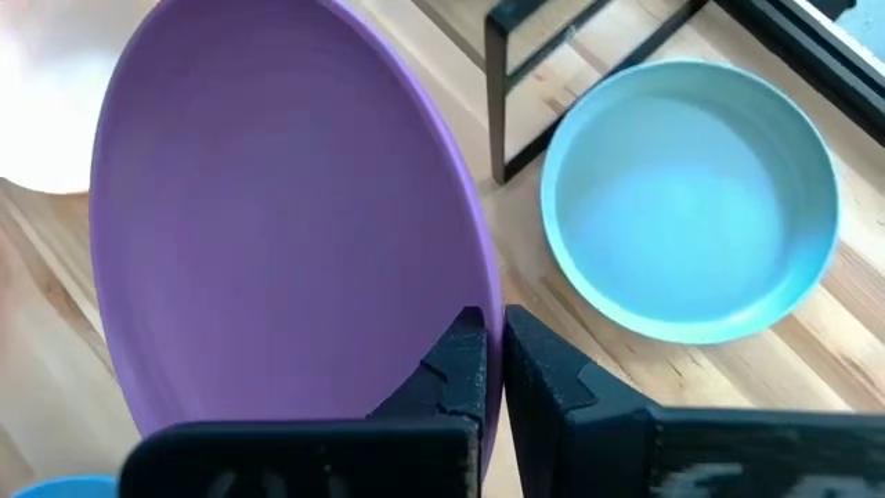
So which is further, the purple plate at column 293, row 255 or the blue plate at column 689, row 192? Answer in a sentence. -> Of the pair the purple plate at column 293, row 255 and the blue plate at column 689, row 192, the one farther out is the blue plate.
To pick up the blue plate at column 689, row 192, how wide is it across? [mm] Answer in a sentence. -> To fit around the blue plate at column 689, row 192, the fingers should spread 185 millimeters.
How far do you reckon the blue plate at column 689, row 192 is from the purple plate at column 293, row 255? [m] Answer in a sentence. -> Between the blue plate at column 689, row 192 and the purple plate at column 293, row 255, the distance is 0.27 meters.
